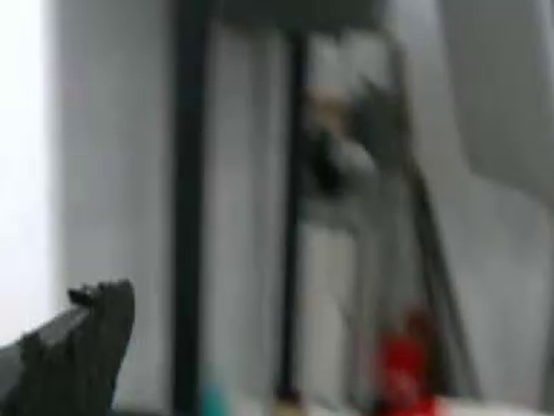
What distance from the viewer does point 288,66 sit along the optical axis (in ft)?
4.510

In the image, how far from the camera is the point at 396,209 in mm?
2892

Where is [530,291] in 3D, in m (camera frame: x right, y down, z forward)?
(1.067, 0.259, 2.831)

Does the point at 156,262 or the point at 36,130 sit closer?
the point at 36,130

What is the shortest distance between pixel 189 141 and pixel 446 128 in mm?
2178

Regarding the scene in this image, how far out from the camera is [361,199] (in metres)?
2.120

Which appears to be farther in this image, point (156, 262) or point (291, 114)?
point (291, 114)

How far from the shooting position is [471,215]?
2.878m

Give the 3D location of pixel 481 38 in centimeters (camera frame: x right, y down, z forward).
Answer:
(50.6, -31.3, 171.2)

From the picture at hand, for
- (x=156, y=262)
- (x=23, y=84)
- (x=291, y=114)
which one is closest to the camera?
(x=23, y=84)

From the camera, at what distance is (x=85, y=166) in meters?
0.839

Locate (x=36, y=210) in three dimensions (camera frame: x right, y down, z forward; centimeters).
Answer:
(-25.1, 0.5, 78.7)

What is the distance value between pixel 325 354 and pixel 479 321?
48.01 inches

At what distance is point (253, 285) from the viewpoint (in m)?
1.350

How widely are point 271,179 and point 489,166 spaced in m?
0.786

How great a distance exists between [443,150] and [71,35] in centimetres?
227.8

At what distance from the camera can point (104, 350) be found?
0.114 m

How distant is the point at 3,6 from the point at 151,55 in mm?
216

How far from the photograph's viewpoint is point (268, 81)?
4.294ft

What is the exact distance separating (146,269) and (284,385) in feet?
1.879

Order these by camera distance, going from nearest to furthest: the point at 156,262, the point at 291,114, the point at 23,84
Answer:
the point at 23,84 < the point at 156,262 < the point at 291,114

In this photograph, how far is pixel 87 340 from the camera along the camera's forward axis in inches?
4.23
